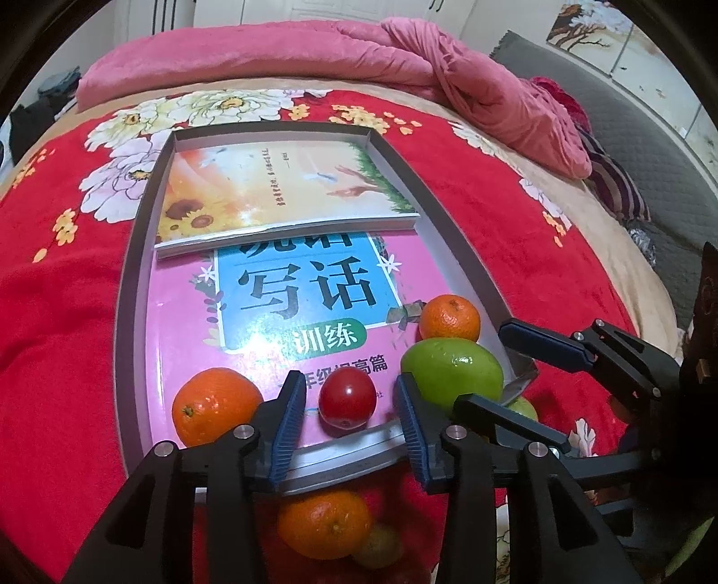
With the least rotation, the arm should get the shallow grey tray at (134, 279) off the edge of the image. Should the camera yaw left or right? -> right
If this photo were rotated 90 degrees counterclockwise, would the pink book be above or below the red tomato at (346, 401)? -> below
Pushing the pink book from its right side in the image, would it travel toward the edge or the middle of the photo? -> the edge
